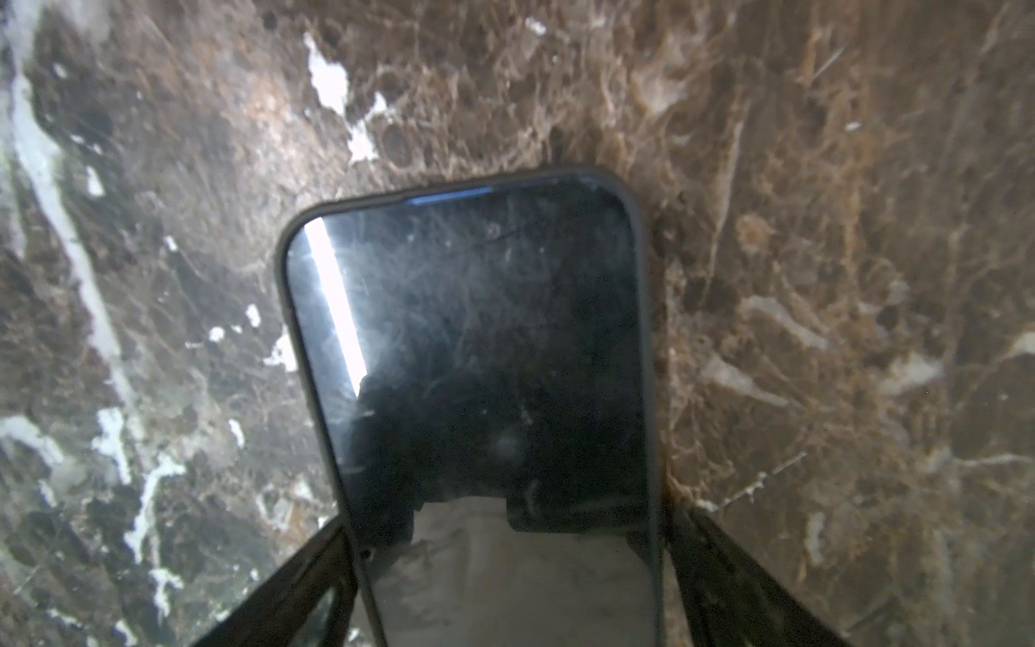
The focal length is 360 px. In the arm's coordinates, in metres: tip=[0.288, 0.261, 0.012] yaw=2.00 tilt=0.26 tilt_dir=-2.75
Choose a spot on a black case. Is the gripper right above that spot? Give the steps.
Black case: pixel (470, 336)
Going straight down, the gripper lands at: (513, 527)
Offset right in the image ≈ -0.010 m
Offset up in the image ≈ 0.048 m
Image right, in the arm's axes = (cos(yaw), sin(yaw)) = (cos(2.00), sin(2.00)) = (-0.416, 0.909)
Image up, in the arm's axes = (-sin(yaw), cos(yaw)) = (-0.909, -0.416)
Move = offset right * image right + offset up * image up = -0.010 * (-0.416, 0.909) + 0.048 * (-0.909, -0.416) = (-0.039, -0.029) m
Target = tip + move = (0.288, 0.261) + (-0.039, -0.029) = (0.249, 0.232) m
Length of the move = sqrt((-0.039)^2 + (-0.029)^2) = 0.049 m
Lined up (within 0.02 m)? 0.049 >= 0.02, so no
